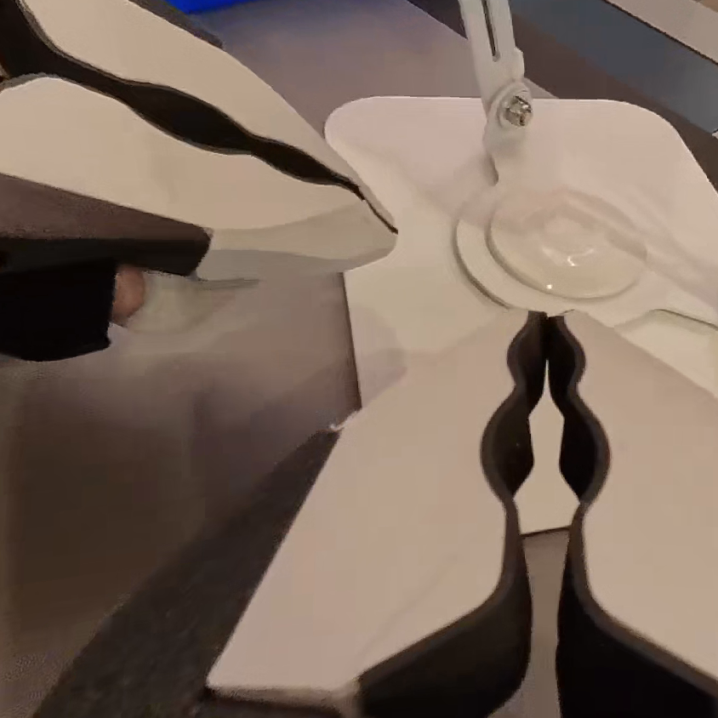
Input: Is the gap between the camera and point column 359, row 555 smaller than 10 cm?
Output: Yes.
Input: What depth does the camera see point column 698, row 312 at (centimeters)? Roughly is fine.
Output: 23
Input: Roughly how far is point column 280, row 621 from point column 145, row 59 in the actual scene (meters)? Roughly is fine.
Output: 0.14
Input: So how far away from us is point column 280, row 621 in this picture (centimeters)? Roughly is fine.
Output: 7
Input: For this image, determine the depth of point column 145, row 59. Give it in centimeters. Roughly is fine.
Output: 17
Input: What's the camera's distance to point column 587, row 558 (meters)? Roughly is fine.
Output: 0.07
